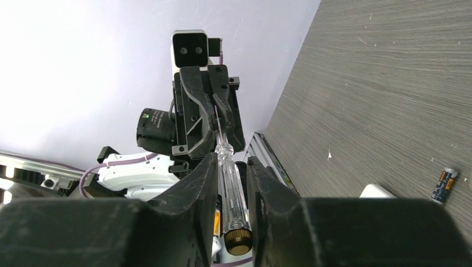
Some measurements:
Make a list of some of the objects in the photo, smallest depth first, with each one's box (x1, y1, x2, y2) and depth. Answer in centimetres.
1. black battery: [431, 168, 459, 204], 22.2 cm
2. white plastic object: [360, 184, 396, 198], 28.6 cm

